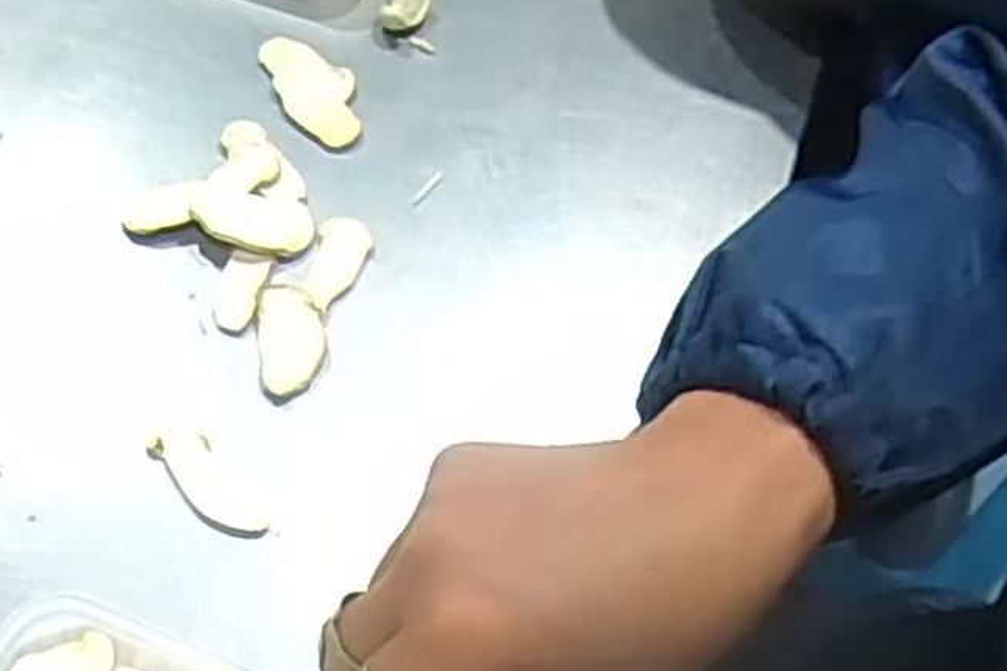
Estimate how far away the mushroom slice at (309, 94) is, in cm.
48.2
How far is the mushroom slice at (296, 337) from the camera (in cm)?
41.4
